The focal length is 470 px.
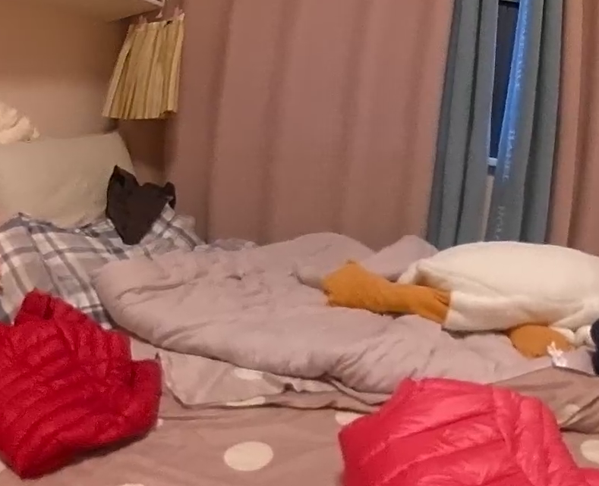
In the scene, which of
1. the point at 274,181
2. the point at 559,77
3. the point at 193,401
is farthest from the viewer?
the point at 274,181

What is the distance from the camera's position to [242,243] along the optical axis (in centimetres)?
167.1

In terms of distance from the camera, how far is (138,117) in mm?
1663

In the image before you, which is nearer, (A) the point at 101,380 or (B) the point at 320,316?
(A) the point at 101,380

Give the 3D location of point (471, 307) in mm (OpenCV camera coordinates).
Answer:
(331, 119, 858)

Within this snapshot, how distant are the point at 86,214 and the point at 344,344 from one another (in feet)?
3.10

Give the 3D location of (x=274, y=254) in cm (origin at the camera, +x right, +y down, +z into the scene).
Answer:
(-7.5, 3.3, 141.8)

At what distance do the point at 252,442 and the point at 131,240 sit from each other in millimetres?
868

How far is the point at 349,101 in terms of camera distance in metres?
1.56

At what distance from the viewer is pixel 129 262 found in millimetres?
1102

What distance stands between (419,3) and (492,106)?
0.44 m

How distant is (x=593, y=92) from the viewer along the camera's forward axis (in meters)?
1.25

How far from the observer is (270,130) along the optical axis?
5.473 ft

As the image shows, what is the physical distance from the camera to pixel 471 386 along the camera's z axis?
47.9 centimetres

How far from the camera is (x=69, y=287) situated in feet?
3.43

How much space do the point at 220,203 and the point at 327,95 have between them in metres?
0.55

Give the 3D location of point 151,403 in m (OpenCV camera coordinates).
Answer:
(-0.245, 0.239, 0.694)

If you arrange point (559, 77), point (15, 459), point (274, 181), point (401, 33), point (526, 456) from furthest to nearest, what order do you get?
point (274, 181), point (401, 33), point (559, 77), point (15, 459), point (526, 456)

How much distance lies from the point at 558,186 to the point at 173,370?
4.001 feet

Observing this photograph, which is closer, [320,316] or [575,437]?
[575,437]

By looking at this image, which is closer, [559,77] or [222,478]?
[222,478]

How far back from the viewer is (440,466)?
0.39 metres

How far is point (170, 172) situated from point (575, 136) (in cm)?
144.5
